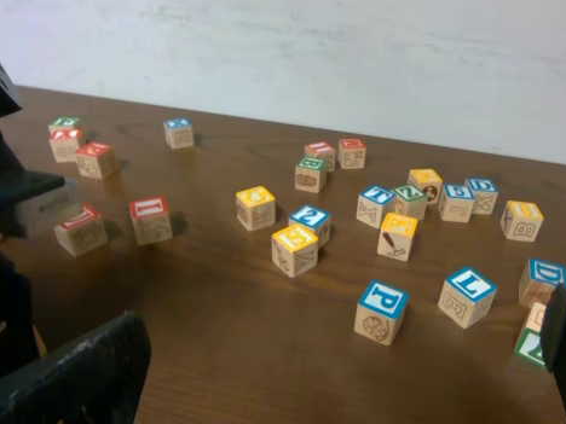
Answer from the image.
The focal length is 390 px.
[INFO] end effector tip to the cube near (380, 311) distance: 191mm.
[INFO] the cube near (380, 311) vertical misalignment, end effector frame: Down 114mm.
